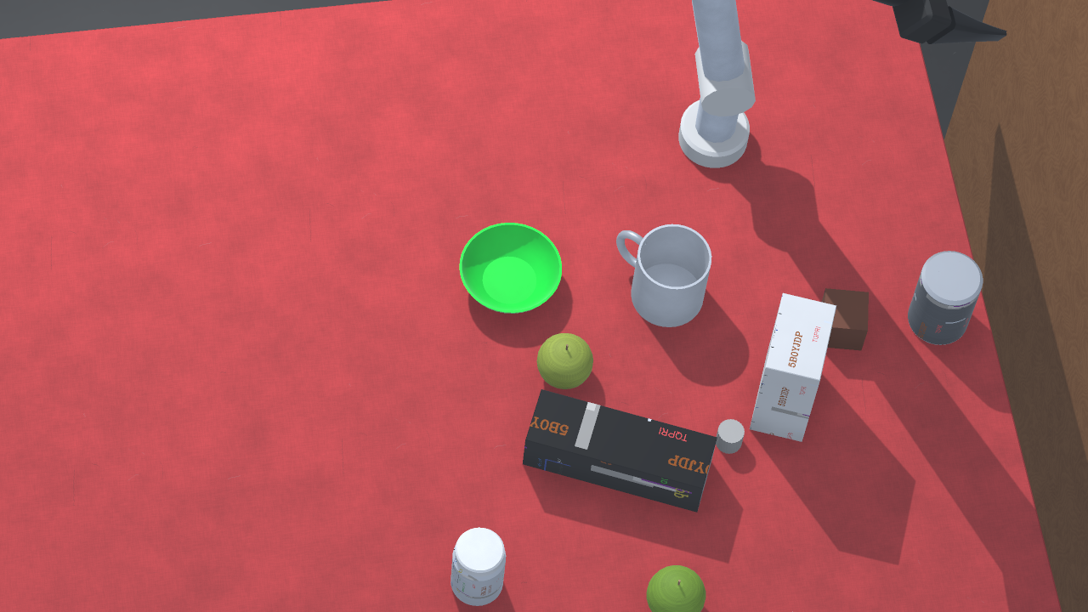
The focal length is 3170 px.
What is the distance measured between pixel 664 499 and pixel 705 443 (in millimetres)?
85

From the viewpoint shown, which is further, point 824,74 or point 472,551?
point 824,74

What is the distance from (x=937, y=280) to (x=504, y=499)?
57.8cm

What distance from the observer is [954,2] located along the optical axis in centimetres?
487.5

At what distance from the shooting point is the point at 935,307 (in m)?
3.77

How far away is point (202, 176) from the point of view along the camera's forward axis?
3.90 metres

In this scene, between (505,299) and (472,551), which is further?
(505,299)

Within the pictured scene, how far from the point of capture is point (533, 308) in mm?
3839

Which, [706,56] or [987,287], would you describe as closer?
[706,56]

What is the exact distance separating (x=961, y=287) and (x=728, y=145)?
14.17 inches

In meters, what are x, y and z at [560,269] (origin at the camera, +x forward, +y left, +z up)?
(3.825, -0.020, 0.045)

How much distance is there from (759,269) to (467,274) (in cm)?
36.0

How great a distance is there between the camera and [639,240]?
3795 mm

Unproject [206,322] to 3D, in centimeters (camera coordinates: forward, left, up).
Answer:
(380.5, 40.6, -2.0)

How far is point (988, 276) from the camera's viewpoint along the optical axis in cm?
445.0

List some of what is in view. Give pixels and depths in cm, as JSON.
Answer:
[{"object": "block", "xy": [847, 318], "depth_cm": 379.7}, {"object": "box", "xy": [793, 367], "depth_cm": 363.6}]

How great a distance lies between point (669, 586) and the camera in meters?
3.61

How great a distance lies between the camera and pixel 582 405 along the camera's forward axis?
3706 millimetres
